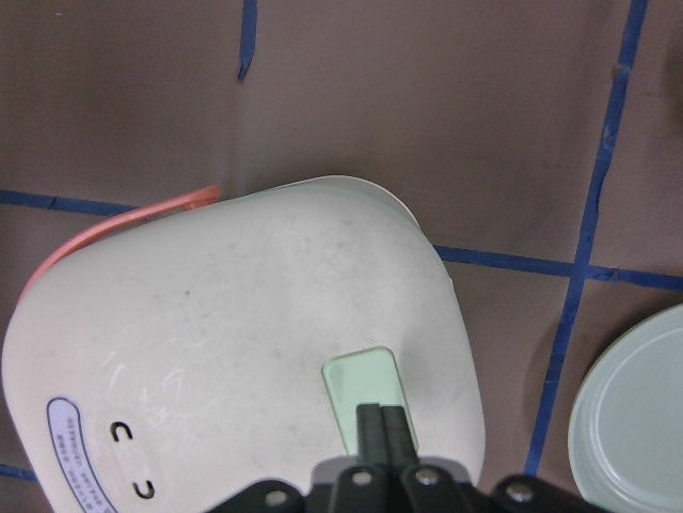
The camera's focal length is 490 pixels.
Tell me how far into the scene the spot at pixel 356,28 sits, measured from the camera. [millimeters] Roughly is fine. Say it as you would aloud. Three hundred twenty millimetres.
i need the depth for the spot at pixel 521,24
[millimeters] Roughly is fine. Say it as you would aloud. Three hundred eleven millimetres.
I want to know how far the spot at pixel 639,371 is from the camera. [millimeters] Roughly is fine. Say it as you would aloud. Three hundred forty-four millimetres.
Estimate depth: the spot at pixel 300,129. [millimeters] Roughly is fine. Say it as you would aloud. Three hundred thirty-seven millimetres.
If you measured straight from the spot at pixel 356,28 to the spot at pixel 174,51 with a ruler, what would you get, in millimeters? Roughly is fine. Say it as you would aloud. One hundred twenty-four millimetres.
